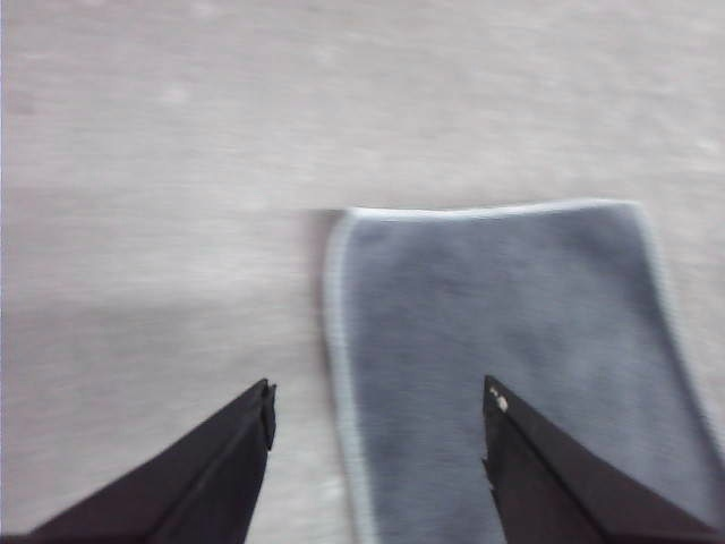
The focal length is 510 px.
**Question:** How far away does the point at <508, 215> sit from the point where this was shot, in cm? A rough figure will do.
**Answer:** 35 centimeters

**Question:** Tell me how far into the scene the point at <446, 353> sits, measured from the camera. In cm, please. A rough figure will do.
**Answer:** 29 centimeters

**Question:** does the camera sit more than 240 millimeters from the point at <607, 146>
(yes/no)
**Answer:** yes

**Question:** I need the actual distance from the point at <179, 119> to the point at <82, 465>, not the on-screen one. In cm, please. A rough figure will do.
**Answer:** 19 centimeters

